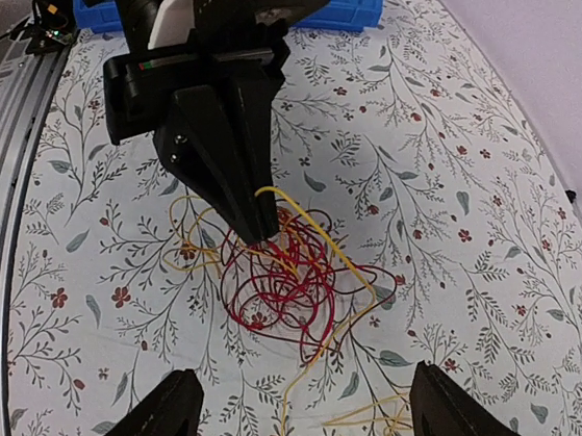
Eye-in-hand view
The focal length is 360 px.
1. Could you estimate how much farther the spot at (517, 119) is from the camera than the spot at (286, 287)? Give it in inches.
6.6 inches, approximately.
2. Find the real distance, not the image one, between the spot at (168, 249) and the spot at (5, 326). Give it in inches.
Approximately 7.2 inches.
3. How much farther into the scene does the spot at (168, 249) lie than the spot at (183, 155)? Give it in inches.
Looks like 5.0 inches.
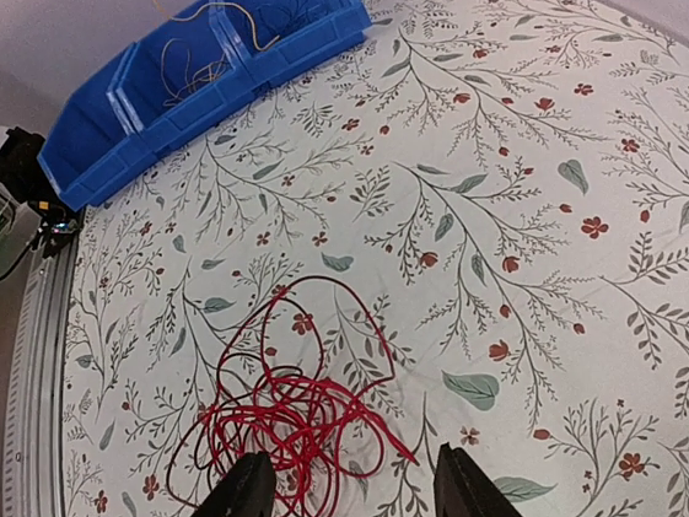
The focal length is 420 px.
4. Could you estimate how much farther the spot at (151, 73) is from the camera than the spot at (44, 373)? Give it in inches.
6.4 inches, approximately.
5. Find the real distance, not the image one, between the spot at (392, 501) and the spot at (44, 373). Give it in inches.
Approximately 15.9 inches.
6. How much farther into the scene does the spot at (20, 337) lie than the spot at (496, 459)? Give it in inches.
Looks like 10.0 inches.
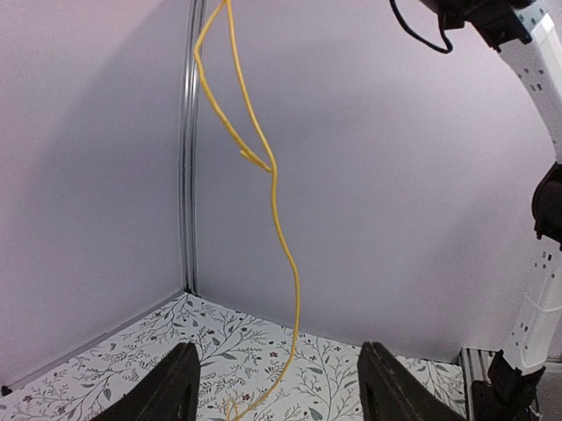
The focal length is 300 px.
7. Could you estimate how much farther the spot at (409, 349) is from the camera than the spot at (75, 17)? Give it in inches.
8.5 inches, approximately.
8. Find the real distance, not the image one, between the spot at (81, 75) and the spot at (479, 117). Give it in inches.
Approximately 29.6 inches.
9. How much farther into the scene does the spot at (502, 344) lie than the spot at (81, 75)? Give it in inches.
Looks like 2.8 inches.
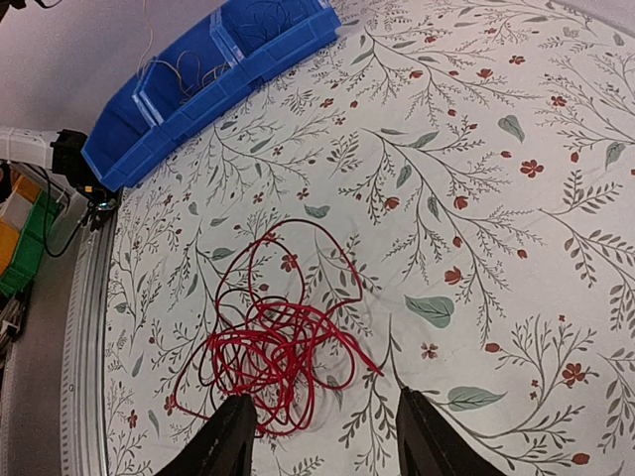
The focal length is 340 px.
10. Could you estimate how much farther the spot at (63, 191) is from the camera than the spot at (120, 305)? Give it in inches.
14.7 inches, approximately.
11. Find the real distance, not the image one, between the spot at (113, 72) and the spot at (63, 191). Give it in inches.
Approximately 14.6 inches.
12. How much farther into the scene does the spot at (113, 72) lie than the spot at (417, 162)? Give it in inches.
Looks like 13.8 inches.
